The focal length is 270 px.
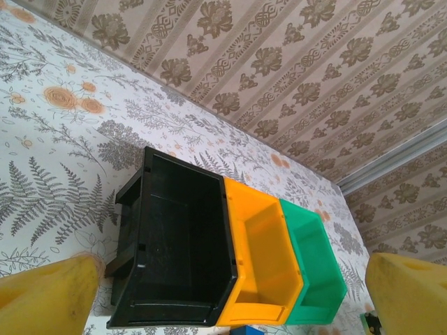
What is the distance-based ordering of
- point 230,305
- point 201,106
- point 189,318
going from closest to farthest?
point 189,318, point 230,305, point 201,106

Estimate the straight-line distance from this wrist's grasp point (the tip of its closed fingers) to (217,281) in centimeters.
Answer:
23.7

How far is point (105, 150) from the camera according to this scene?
14.72 inches

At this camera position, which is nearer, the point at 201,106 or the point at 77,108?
the point at 77,108

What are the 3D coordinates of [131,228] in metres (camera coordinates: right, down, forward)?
(-0.106, 0.068, 0.304)

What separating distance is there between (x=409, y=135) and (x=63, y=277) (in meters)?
0.963

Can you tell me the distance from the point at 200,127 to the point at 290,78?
0.782ft

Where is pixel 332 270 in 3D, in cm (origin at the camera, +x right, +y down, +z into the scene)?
(18.1, 17.4, 46.0)

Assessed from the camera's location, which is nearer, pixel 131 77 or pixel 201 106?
pixel 131 77

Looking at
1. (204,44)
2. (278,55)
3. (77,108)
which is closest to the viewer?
(77,108)

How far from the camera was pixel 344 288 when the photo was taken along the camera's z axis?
0.438 m

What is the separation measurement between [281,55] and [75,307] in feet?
1.932

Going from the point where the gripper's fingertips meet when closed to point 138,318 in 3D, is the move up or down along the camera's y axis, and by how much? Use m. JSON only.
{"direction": "down", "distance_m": 0.107}

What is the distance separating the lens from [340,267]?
628mm

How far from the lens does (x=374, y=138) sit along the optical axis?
80.7 centimetres

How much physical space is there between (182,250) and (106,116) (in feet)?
0.750

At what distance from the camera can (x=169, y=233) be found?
1.199 ft

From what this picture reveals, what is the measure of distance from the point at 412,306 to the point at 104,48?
1.957ft

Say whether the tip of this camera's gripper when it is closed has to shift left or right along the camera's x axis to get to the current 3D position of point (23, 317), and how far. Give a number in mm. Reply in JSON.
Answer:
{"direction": "left", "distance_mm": 49}

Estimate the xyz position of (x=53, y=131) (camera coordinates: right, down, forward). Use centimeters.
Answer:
(-21.6, -4.5, 33.7)

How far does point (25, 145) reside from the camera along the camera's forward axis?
30.5 centimetres

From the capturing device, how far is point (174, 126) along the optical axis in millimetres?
506

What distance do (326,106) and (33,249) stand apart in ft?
2.183

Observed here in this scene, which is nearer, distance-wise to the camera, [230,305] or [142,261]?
[142,261]

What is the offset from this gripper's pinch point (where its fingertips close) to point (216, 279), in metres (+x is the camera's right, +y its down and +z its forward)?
(-0.013, 0.094, 0.219)

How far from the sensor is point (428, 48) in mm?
595

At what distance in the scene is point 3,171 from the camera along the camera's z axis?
276 mm
